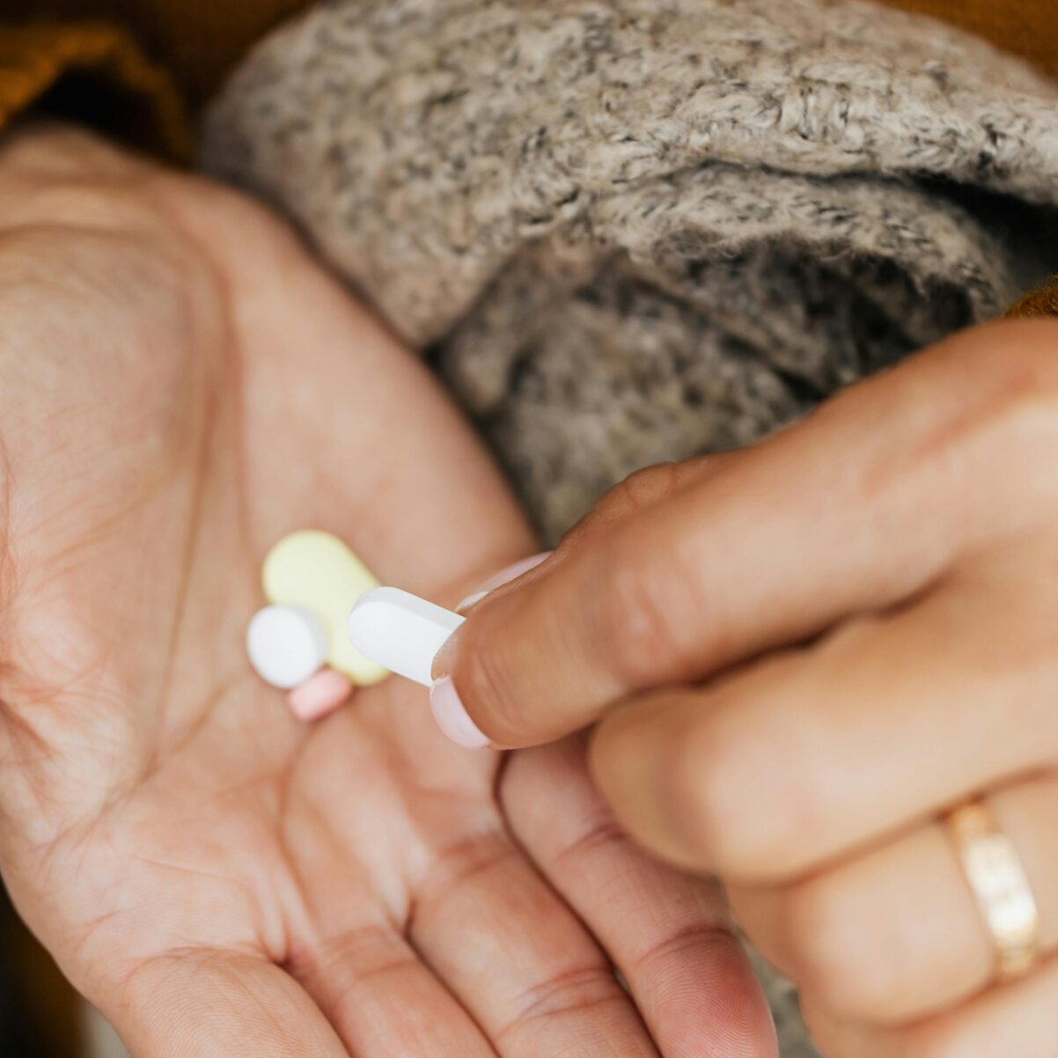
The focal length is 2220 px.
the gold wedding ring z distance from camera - 18.9 cm
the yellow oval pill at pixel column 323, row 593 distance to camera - 26.8 cm
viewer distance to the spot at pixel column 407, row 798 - 25.2 cm
